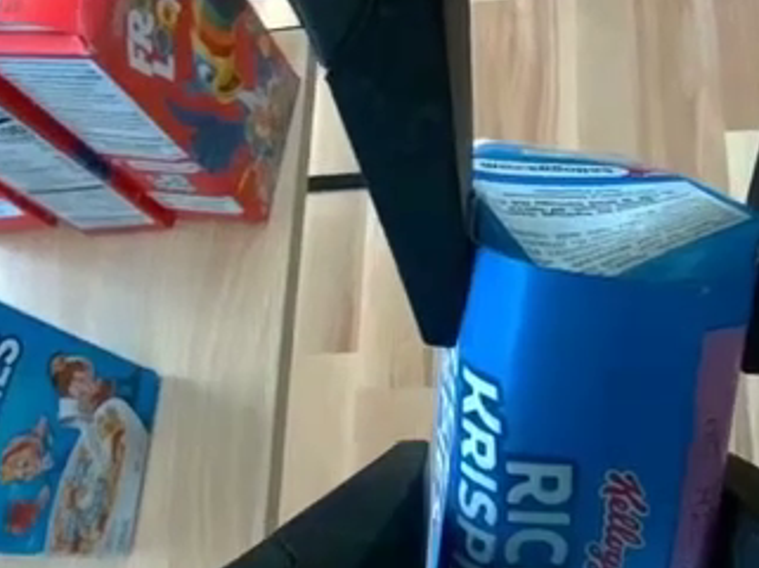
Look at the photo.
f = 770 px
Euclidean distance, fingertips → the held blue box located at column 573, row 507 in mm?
~29 mm
